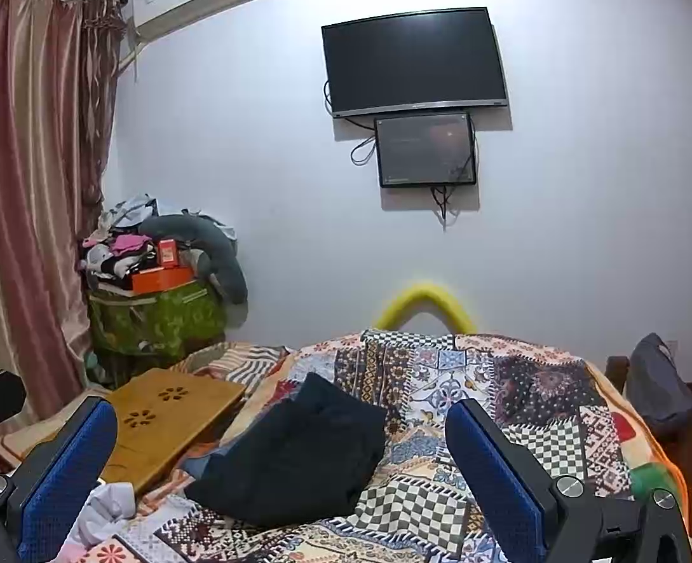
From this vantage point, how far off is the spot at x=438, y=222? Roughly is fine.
About 159 cm
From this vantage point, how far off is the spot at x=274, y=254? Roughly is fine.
About 184 cm
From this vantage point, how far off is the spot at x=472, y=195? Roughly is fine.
About 153 cm
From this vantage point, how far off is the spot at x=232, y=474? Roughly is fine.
About 55 cm
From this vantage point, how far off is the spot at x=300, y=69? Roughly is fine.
About 159 cm
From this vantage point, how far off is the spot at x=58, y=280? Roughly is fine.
About 152 cm
